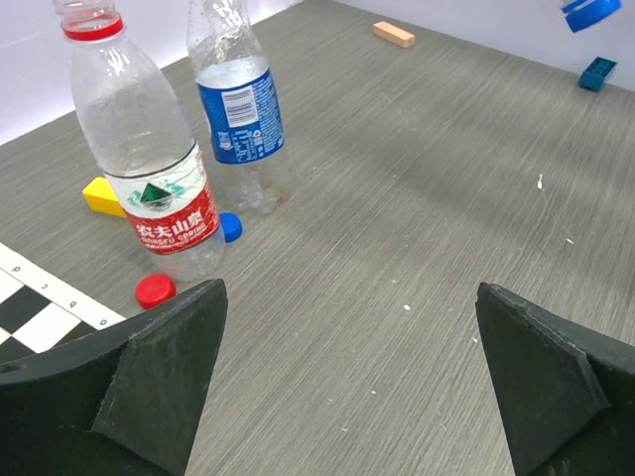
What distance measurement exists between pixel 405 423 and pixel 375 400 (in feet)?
0.088

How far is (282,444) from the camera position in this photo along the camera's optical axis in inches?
11.72

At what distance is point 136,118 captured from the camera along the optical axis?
27.6 cm

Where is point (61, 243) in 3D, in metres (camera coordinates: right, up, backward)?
(-0.244, -0.005, -0.433)

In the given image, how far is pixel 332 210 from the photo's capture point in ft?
1.464

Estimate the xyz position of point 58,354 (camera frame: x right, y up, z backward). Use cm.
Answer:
(-5.1, -2.3, -8.9)

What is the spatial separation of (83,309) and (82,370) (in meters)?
0.342

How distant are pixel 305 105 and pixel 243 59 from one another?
0.250 meters

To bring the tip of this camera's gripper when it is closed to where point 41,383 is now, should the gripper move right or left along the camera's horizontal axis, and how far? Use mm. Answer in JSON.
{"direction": "left", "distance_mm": 52}

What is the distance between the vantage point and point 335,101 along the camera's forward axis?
58.5cm

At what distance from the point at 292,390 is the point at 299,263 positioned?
120 millimetres

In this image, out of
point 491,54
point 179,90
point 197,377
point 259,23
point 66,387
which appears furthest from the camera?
point 259,23

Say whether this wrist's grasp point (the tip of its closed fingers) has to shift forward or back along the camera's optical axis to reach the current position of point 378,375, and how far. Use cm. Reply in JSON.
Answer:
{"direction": "forward", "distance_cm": 17.7}

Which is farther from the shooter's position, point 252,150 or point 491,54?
point 491,54

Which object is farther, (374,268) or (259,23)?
(259,23)

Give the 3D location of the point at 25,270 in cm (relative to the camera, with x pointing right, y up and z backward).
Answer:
(-26.4, -2.9, -41.3)

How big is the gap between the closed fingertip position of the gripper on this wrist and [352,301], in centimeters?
22.6

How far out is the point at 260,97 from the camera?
1.189ft

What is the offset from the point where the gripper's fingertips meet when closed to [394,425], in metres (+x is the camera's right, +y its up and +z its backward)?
(0.044, -0.115, -0.151)

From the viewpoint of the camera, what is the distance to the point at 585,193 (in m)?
0.446

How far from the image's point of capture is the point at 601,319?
344mm

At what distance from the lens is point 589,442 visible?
2.93 inches

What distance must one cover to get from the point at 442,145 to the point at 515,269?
0.195m

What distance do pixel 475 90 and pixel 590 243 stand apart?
11.69 inches

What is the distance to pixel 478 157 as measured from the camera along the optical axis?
19.46 inches

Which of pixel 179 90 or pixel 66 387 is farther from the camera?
pixel 179 90

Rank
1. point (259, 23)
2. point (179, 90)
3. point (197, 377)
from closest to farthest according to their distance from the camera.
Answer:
point (197, 377) < point (179, 90) < point (259, 23)
